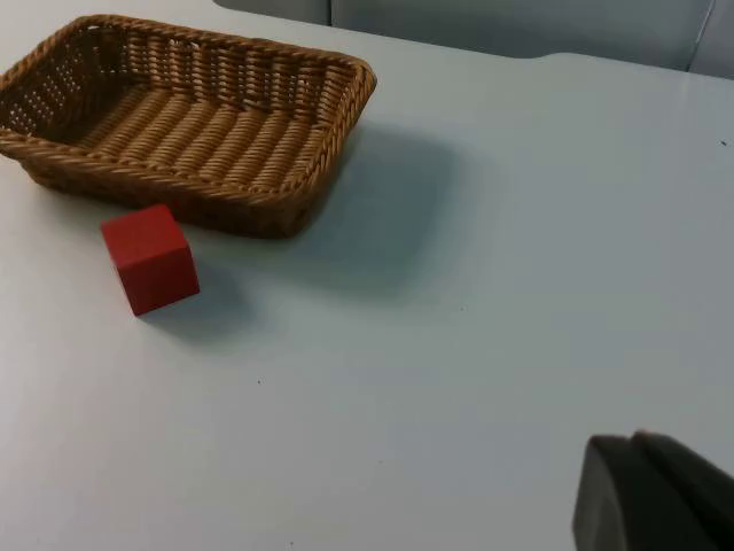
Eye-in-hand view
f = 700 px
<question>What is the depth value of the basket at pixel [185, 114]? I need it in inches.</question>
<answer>25.8 in.</answer>
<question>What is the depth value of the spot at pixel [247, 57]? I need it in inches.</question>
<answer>24.7 in.</answer>
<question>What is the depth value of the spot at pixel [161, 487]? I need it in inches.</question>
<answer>16.2 in.</answer>
